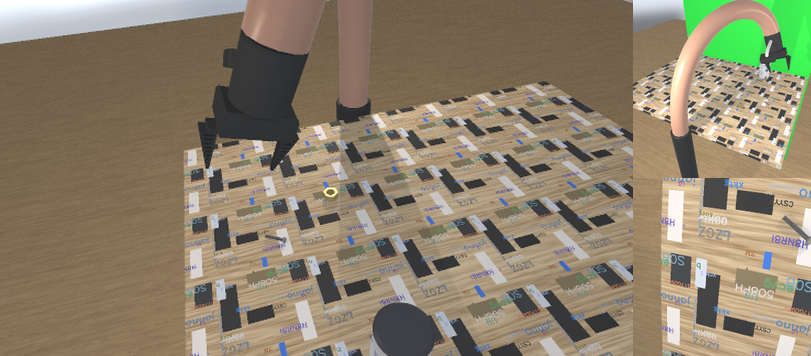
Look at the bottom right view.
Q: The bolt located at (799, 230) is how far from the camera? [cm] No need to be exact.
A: 27 cm
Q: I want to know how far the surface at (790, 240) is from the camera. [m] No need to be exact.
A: 0.28 m
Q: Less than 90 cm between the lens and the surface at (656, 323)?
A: no
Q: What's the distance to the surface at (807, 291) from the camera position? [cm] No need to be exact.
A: 30 cm
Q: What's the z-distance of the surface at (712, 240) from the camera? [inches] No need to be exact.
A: 12 in
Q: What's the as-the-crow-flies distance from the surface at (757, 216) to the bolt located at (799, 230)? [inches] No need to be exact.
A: 2 in
